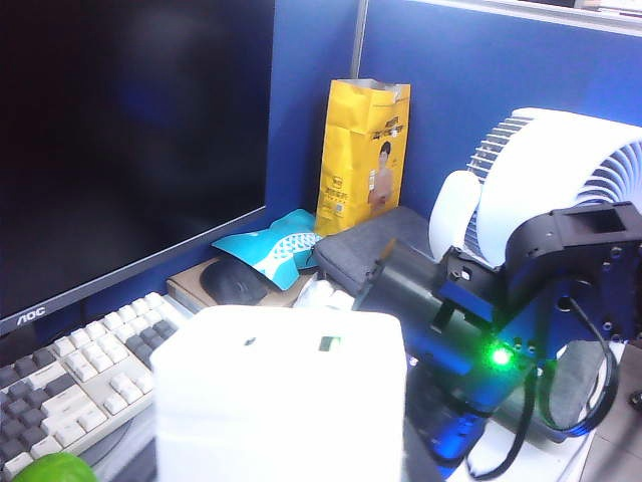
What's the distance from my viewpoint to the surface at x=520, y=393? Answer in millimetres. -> 564 mm.
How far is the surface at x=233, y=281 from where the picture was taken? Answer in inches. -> 26.9 in.
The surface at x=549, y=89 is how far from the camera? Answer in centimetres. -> 68.1 cm.
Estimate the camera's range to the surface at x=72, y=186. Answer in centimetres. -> 39.2 cm.
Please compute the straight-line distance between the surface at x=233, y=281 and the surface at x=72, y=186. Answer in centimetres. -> 31.9 cm.
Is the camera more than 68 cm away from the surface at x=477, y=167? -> No.
